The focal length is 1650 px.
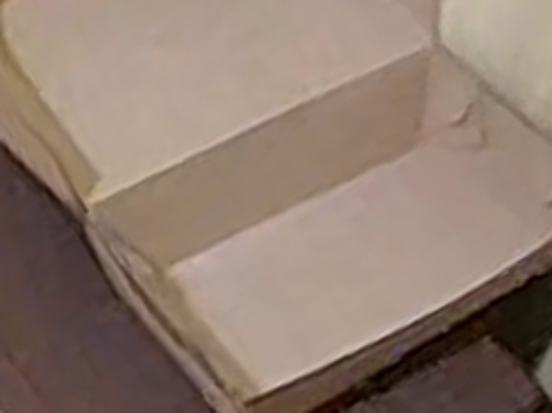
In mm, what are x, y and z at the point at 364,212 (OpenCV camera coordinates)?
(38, 2, 720)

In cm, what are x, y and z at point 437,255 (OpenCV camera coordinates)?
(6.9, 2.1, 71.1)

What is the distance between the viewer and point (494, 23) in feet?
2.287

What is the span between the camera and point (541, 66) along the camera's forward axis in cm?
68.3

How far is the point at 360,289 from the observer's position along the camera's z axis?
0.702 meters

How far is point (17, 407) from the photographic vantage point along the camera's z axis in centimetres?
65.5

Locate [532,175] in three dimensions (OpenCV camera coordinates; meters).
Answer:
(0.108, -0.013, 0.699)

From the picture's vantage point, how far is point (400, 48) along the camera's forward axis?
72.8cm

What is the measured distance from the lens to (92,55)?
704 millimetres

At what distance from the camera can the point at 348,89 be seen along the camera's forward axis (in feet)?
2.364

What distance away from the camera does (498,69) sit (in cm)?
70.4

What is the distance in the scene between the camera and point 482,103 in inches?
28.08
